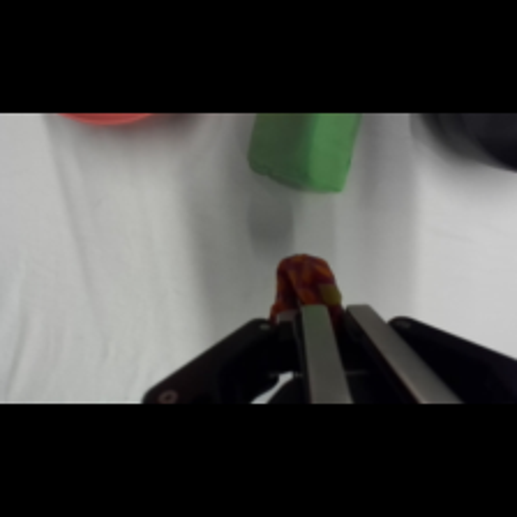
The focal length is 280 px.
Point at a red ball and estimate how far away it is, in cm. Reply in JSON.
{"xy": [303, 278], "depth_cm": 14.2}
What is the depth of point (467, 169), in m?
0.29
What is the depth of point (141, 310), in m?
0.31
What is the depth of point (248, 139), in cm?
27.7
